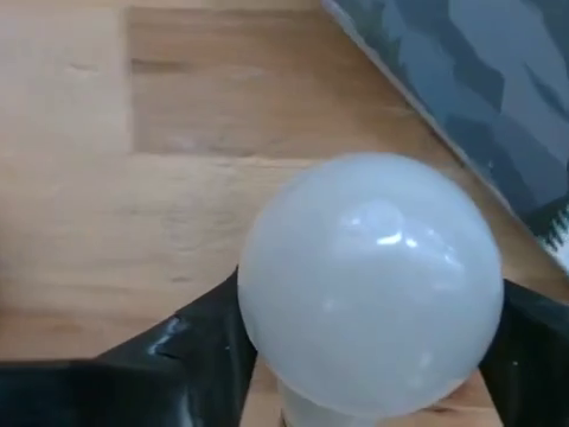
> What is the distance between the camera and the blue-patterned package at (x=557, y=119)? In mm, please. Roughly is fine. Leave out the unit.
96
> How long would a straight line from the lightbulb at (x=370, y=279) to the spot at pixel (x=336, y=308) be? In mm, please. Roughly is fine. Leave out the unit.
9
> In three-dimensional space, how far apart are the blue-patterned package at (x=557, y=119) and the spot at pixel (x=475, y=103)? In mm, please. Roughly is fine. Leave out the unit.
23
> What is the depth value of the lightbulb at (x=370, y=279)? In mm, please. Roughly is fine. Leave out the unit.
71
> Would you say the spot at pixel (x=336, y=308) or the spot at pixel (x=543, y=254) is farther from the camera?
spot at pixel (x=543, y=254)
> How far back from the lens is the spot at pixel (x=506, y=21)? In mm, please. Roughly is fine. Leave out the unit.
91
